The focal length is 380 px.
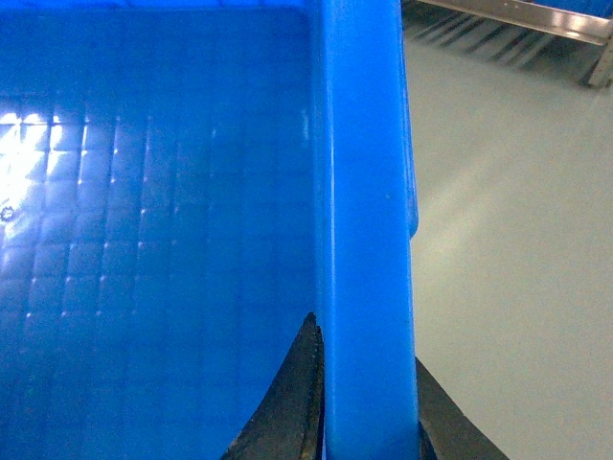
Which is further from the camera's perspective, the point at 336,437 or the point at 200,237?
the point at 200,237

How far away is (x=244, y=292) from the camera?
0.732 ft

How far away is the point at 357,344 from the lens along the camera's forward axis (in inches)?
2.77

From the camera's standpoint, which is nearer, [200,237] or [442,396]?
[442,396]

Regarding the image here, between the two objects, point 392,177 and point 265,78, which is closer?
point 392,177

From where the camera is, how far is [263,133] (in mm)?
244

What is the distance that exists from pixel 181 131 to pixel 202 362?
0.472 ft

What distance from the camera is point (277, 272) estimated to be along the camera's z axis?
226 millimetres

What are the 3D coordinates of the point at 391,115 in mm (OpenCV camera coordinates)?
(15, -24, 76)

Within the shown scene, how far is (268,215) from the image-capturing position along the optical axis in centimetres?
23.3

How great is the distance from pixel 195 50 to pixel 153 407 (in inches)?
8.84

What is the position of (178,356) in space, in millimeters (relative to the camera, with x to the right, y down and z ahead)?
(-76, 67, 216)

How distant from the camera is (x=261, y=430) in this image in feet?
0.206

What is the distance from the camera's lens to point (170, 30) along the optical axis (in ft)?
0.850

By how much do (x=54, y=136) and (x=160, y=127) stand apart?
0.229ft

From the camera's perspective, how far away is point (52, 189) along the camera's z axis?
0.240 m

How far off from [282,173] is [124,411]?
0.162 m
